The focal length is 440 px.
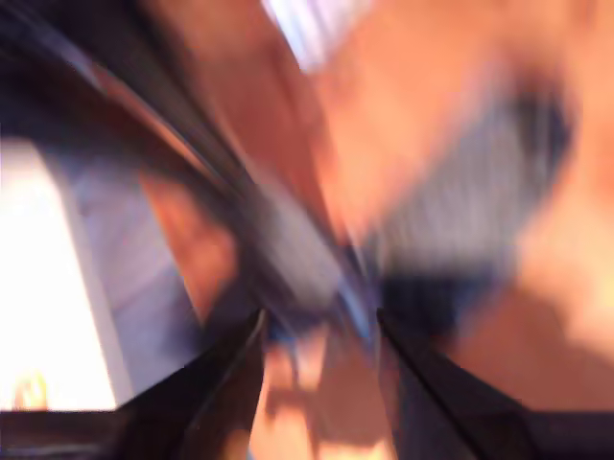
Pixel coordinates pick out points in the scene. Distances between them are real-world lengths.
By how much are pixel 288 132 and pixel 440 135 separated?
101 mm

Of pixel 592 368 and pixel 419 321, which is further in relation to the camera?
pixel 419 321

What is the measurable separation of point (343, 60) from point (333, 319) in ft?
0.546

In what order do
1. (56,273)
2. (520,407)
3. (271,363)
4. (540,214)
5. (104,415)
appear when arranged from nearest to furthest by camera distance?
(104,415) → (520,407) → (540,214) → (271,363) → (56,273)

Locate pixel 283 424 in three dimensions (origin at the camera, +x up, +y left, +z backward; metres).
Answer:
(-0.109, 0.016, -0.245)

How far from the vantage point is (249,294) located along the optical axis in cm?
27.6

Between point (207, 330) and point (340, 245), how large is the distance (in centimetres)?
10.4

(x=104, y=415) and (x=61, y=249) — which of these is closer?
(x=104, y=415)

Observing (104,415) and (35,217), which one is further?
(35,217)

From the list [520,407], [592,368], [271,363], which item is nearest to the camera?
[520,407]

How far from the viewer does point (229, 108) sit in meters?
0.320

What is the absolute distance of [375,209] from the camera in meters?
0.252

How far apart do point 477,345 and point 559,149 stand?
10.5 cm

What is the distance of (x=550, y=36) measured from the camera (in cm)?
22.9

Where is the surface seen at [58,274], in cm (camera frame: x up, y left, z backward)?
(-3.5, 19.9, -34.4)

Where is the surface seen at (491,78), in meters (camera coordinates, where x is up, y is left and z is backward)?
(0.083, -0.097, -0.239)

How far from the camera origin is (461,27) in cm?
25.3

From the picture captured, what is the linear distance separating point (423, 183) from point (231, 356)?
0.174 metres

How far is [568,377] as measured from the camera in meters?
0.195

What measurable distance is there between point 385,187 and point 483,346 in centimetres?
10.0

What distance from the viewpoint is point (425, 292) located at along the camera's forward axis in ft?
0.753

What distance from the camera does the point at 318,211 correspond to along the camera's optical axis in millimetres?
268

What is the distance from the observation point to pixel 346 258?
0.253 m
